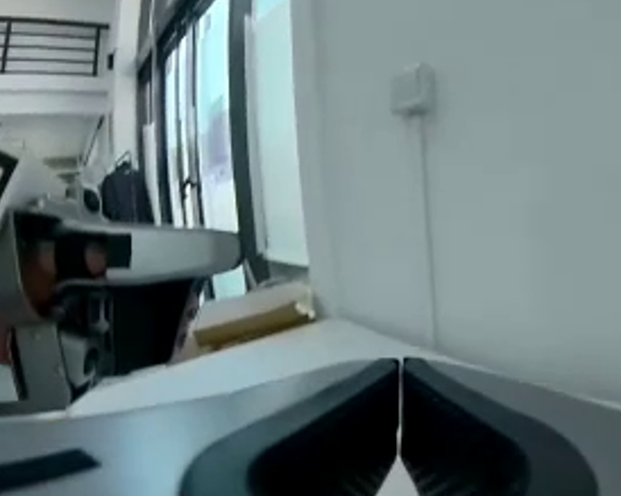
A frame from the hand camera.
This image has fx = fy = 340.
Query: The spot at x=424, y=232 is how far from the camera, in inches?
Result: 24.5
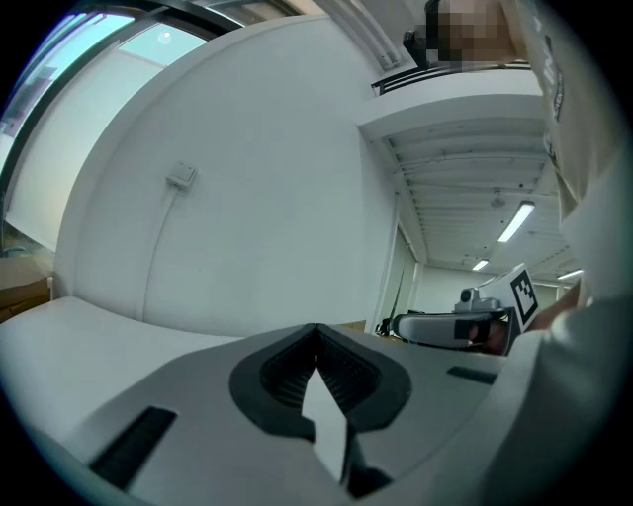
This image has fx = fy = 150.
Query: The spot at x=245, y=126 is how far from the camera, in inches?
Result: 18.8
